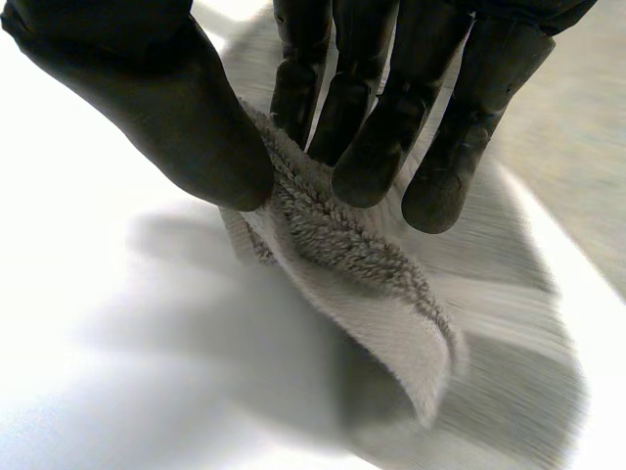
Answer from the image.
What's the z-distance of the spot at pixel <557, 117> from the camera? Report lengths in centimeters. Approx. 72.2 centimeters.
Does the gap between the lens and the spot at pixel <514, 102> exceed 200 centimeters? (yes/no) No.
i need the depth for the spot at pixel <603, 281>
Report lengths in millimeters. Approx. 597 millimeters.
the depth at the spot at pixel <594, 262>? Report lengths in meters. Approx. 0.623 meters.
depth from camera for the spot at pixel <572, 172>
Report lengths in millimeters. Approx. 680 millimeters.
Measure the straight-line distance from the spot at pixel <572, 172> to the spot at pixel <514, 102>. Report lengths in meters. Approx. 0.212 meters.
